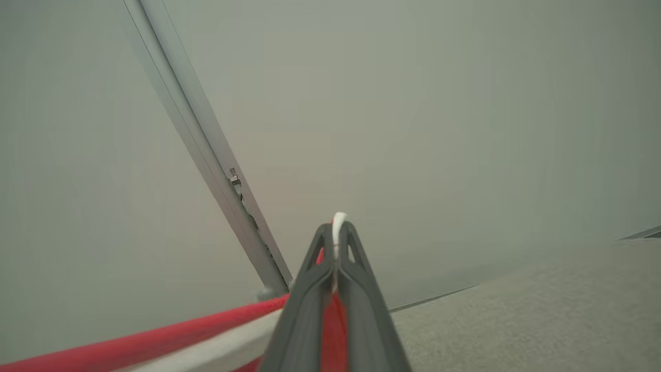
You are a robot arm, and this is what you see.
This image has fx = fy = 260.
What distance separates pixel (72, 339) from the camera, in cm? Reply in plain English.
Approximately 55.6 centimeters.
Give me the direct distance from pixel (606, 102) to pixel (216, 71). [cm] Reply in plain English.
I'd say 65.9 centimeters.
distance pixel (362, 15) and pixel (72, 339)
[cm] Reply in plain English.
Best guess: 88.4 centimeters.
